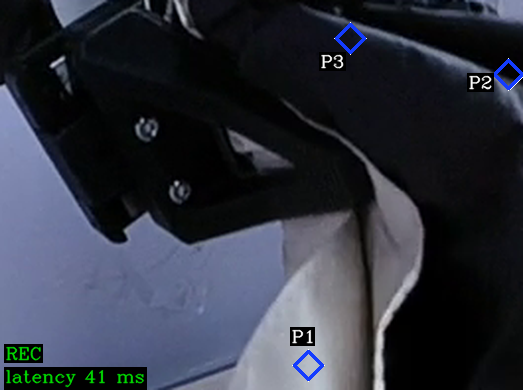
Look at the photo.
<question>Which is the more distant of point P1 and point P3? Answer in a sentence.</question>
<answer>Point P1 is deeper.</answer>
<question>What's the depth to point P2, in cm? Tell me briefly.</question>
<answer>Around 9.4 cm.</answer>
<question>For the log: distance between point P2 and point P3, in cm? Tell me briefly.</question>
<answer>2.4 cm</answer>
